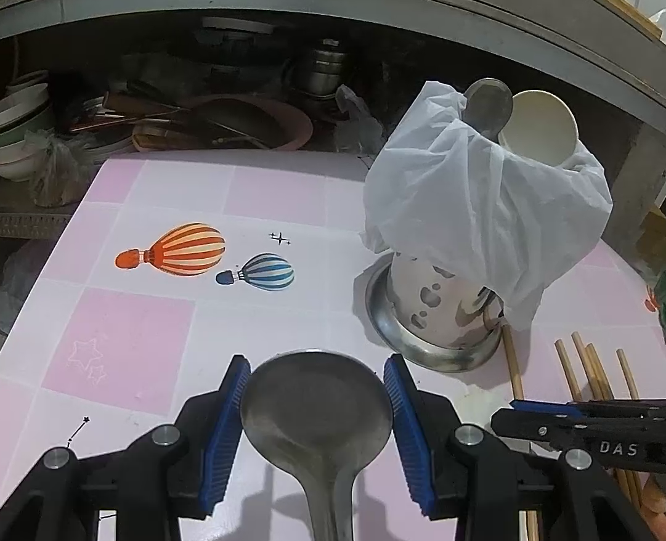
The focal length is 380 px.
distance camera to the bag-draped holder at (446,311): 242 mm
distance camera to the spot at (356,402): 98 mm
distance camera to the spot at (372,414): 97 mm
distance camera to the spot at (563,46): 278 mm
distance camera to the spot at (321,194): 386 mm
distance camera to the spot at (169,404): 210 mm
real distance the bag-draped holder at (446,311) to the spot at (169,404): 189 mm
